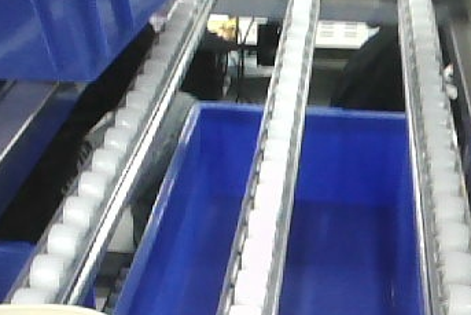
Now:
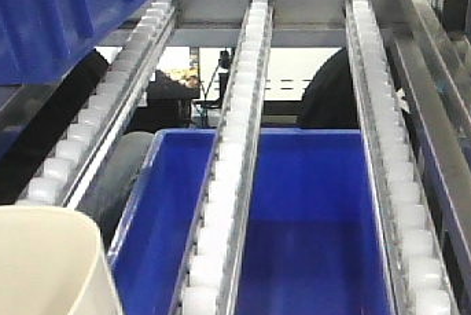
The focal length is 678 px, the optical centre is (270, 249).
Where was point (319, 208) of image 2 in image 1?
[356, 191]
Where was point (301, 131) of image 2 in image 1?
[344, 112]
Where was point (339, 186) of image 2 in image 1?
[379, 170]
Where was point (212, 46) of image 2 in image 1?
[256, 15]
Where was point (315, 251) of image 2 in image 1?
[349, 236]
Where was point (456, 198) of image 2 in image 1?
out of view
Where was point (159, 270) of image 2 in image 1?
[190, 250]
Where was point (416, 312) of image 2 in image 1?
out of view
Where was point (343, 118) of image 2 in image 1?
[388, 99]
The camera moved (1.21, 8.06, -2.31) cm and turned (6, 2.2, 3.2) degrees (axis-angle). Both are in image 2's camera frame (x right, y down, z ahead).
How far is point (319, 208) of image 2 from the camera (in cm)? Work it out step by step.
Same point in image 1: (356, 191)
Lens distortion: small
Without the rotation = (356, 191) rotated by (-6, -2.2, -3.2) degrees = (328, 258)
Parallax in y = 258 - 208 = 50 px
Pixels from centre = 258 - 249 = 9 px
Depth = (focal length * move down - pixels from centre * move ahead) / parallax = (678 * 8.06 - 9 * (-2.31)) / 50 = (5464.68 - (-20.79)) / 50 = 5485.47 / 50 = 109.7 cm
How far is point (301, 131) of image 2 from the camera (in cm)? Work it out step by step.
Same point in image 1: (344, 112)
Lens distortion: small
Without the rotation = (344, 112) rotated by (-6, -2.2, -3.2) degrees = (311, 182)
Parallax in y = 182 - 131 = 51 px
Pixels from centre = 182 - 249 = -67 px
Depth = (focal length * move down - pixels from centre * move ahead) / parallax = (678 * 8.06 - (-67) * (-2.31)) / 51 = (5464.68 - 154.77) / 51 = 5309.91 / 51 = 104.1 cm
